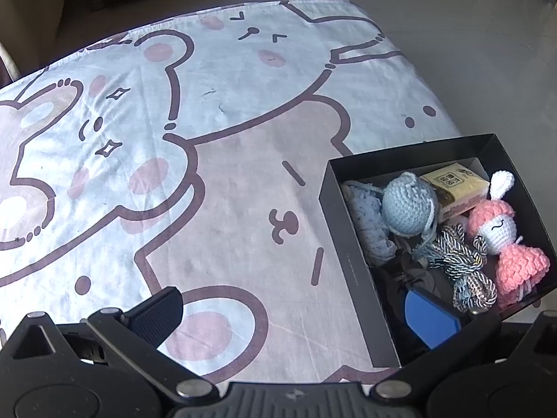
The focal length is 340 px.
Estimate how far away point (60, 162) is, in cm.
35.6
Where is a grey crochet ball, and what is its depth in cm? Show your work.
Location: (408, 202)
Edges: (391, 232), (432, 187)
Size in pixels = sqrt((432 - 391)**2 + (232 - 187)**2) = 61 px
Physical size ~ 5.3 cm
Distance from the camera = focal length * physical size / size in pixels = 340 * 5.3 / 61 = 29.5 cm
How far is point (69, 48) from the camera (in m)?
0.729
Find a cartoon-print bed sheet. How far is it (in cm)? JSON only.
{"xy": [158, 152], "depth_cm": 36.2}
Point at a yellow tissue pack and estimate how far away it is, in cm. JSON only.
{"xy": [457, 184], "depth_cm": 31.2}
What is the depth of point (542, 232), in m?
0.267
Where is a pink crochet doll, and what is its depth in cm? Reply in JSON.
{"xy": [507, 243], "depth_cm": 28.3}
